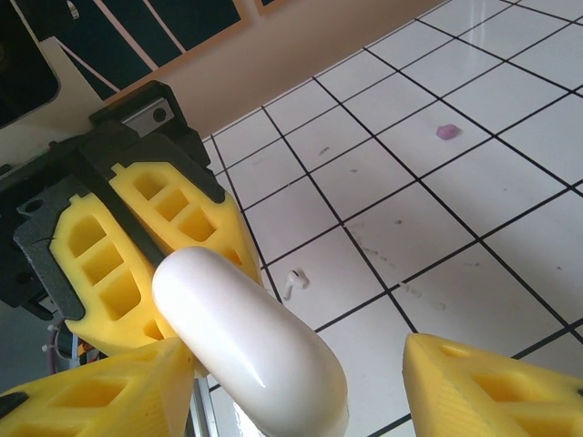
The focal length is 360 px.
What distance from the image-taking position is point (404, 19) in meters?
0.621

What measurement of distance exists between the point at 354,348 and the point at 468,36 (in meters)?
0.485

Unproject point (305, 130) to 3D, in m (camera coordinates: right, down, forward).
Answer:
(0.021, -0.136, 0.535)

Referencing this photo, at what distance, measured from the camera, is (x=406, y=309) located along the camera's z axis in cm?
32.7

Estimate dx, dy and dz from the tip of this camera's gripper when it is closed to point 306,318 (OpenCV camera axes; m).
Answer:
(0.013, 0.061, 0.265)

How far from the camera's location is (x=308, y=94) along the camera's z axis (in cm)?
58.9

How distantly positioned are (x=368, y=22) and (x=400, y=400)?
2.097ft

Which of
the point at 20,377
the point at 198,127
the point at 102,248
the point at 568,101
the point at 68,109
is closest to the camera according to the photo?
the point at 102,248

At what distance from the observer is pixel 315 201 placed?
444 mm

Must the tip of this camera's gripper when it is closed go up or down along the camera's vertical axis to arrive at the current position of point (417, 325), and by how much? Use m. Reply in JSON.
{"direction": "down", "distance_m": 0.057}

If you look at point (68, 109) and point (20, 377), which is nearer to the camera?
point (68, 109)

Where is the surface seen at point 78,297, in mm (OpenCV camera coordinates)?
(-60, 21, 101)

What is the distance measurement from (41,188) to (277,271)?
294 mm

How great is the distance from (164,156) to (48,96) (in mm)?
38

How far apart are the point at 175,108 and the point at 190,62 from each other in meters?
0.505

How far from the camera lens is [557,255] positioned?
30.9cm

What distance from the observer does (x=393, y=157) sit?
441 millimetres

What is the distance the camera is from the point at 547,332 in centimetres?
27.8

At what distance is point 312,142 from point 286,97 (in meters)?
0.139

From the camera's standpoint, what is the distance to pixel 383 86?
20.89 inches

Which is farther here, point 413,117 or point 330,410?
point 413,117

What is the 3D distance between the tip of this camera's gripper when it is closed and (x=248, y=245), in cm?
3.8

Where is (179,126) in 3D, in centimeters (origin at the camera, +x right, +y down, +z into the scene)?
(-5.1, -4.4, 16.3)

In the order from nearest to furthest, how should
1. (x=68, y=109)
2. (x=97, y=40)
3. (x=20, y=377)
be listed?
(x=68, y=109), (x=20, y=377), (x=97, y=40)

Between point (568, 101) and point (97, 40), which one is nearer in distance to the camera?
point (568, 101)

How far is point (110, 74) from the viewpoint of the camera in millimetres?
568

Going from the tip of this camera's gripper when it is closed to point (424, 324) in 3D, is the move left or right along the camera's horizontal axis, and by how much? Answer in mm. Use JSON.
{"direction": "right", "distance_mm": 115}
